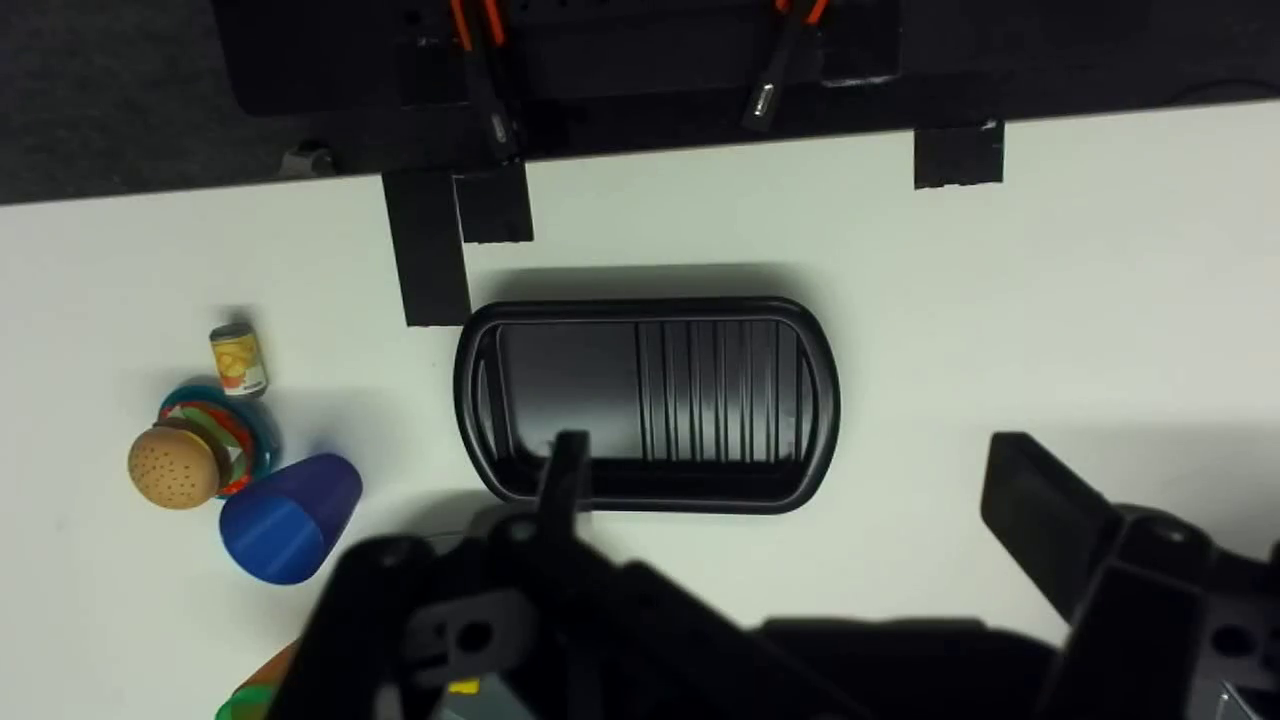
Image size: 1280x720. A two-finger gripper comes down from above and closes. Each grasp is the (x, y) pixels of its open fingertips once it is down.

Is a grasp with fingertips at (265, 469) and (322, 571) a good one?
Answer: Yes

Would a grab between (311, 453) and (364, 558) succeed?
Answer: No

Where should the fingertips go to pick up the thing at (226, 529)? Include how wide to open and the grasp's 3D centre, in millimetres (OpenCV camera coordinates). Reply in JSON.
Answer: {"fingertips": [[245, 476], [334, 562]], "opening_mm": 90, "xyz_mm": [-259, 116, 540]}

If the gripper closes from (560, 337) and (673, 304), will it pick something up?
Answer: No

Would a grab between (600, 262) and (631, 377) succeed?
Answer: Yes

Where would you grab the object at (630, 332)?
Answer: [[636, 278], [641, 372]]

